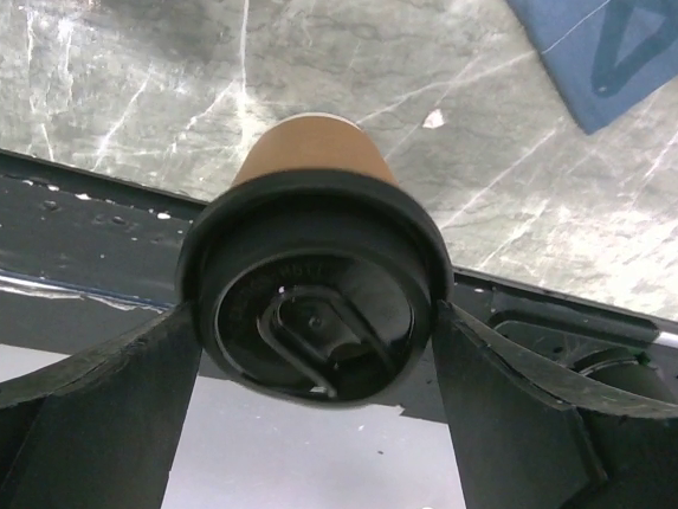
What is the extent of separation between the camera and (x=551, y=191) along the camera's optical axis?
237 mm

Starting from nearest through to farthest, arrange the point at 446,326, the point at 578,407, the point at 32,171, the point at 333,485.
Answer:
the point at 578,407 < the point at 446,326 < the point at 32,171 < the point at 333,485

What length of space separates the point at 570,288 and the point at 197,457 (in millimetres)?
296

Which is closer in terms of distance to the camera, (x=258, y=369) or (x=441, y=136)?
(x=258, y=369)

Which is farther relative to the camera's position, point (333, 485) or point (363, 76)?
point (333, 485)

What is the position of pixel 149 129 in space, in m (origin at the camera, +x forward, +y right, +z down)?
(0.207, -0.085, -0.056)

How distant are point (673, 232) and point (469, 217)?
119mm

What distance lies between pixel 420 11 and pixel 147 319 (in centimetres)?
21.3

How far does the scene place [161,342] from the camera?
114mm

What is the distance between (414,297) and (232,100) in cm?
12.7

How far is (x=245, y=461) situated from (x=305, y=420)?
0.071 m

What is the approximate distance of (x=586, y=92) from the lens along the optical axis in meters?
0.204

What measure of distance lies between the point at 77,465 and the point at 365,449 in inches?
12.37

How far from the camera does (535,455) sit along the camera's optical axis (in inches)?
2.87

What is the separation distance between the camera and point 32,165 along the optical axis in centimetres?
21.3

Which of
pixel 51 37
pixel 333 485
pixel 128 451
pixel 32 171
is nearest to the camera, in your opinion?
pixel 128 451

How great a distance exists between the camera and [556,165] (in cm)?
22.9

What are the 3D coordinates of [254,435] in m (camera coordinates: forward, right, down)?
(0.343, -0.063, 0.134)

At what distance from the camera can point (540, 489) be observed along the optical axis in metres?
0.071

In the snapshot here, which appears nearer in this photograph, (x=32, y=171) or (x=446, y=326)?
(x=446, y=326)

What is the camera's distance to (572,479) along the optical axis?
62 mm

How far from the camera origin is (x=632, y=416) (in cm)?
5.3

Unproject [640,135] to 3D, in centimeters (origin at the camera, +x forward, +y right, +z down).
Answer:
(22.2, 14.4, -5.7)
